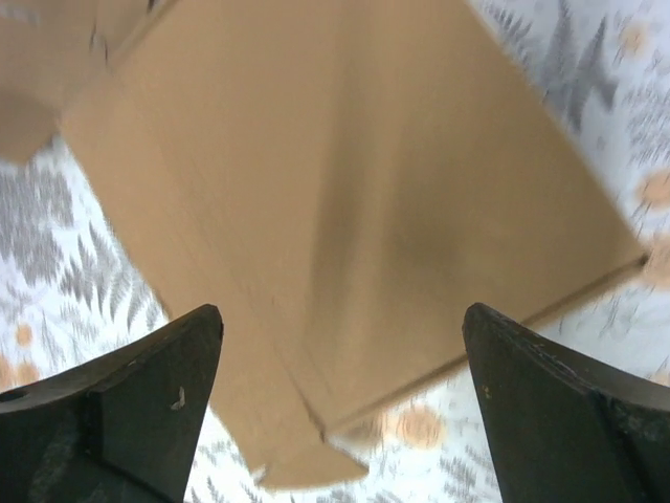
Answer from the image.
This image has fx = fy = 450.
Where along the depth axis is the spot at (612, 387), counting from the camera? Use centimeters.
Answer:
The spot at (612, 387) sits about 7.6 centimeters away.
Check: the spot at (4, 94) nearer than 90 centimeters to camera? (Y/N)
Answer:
Y
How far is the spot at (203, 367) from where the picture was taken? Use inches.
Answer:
Depth: 5.1 inches.
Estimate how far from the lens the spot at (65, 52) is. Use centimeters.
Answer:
Around 37.1 centimeters.
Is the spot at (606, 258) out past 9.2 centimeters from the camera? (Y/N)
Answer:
Y
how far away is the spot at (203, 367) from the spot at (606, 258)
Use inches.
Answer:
About 6.6 inches apart.
